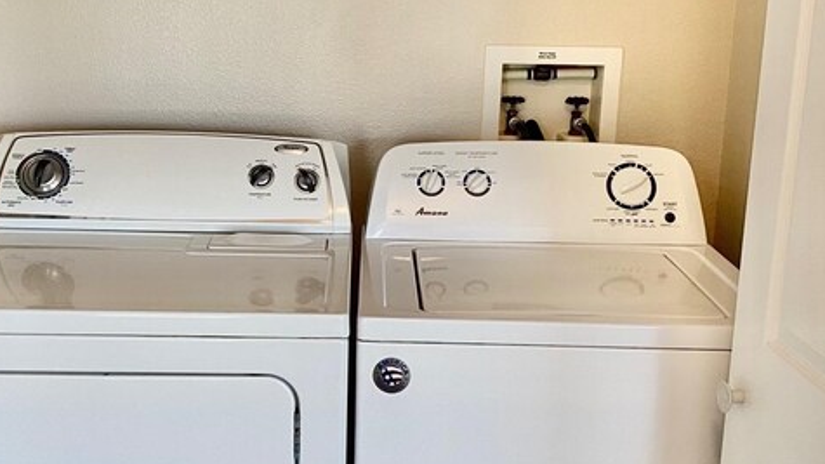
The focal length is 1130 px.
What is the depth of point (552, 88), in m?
2.44
